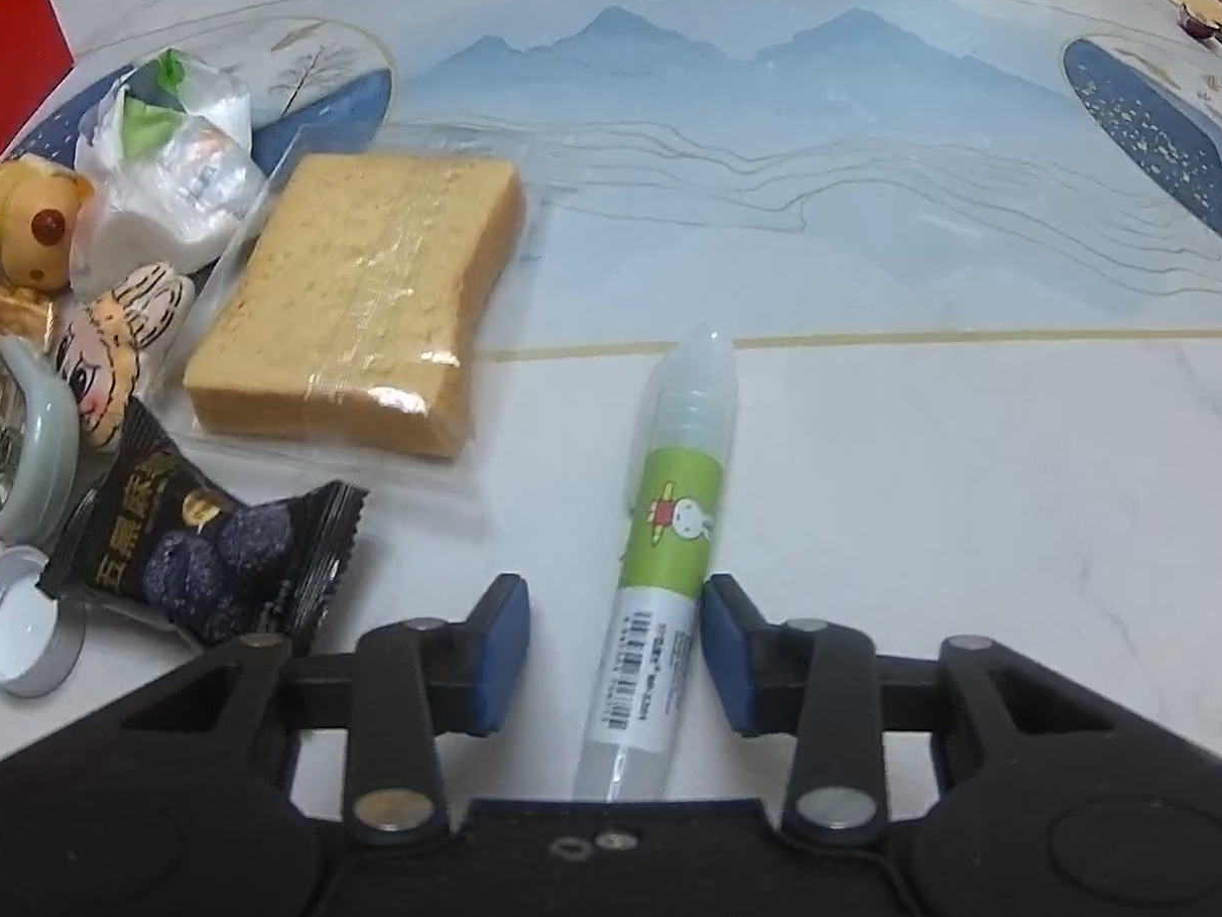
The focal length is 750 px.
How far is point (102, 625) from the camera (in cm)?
16.1
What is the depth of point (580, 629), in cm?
16.6
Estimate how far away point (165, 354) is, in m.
0.190
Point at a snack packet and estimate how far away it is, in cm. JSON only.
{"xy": [217, 564], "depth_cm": 14.6}
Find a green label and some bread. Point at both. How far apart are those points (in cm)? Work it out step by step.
Green label: pixel (670, 537), depth: about 16.3 cm
Bread: pixel (345, 327), depth: about 18.4 cm
Offset across the image: about 9.6 cm
Depth offset = 18.4 - 16.3 = 2.1 cm
Total distance = sqrt(offset across the image^2 + depth offset^2) = sqrt(9.6^2 + 2.1^2) = 9.8 cm
